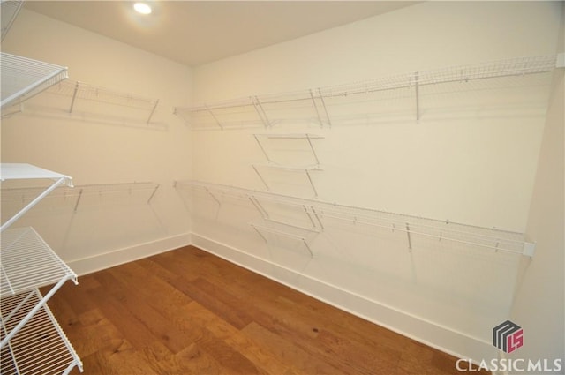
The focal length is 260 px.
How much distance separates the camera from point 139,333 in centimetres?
177

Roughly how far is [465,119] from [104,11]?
2.67 meters

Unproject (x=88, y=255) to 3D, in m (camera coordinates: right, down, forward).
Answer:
(-1.92, 0.67, 2.54)

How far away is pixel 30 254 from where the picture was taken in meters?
1.35

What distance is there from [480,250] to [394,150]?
81 cm

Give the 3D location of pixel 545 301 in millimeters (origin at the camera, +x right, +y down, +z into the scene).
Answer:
(1091, 473, 1069)

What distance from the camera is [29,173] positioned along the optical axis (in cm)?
105

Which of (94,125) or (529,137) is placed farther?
(94,125)

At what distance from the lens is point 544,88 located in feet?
4.47

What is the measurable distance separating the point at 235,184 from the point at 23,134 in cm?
180

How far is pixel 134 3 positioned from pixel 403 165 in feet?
7.33

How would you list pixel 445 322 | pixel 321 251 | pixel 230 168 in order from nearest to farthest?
pixel 445 322 < pixel 321 251 < pixel 230 168

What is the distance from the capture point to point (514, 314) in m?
1.45

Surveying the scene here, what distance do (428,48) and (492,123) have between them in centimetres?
61

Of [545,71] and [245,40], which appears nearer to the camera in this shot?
[545,71]

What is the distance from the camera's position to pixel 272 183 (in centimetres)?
253

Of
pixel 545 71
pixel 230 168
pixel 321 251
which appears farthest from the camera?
pixel 230 168

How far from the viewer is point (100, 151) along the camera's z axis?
2.51 m

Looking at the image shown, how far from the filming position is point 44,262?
1241 millimetres

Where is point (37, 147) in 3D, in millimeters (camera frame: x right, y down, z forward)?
(-2051, -333, 2156)

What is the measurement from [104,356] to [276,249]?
58.8 inches

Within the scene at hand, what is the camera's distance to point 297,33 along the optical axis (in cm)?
214
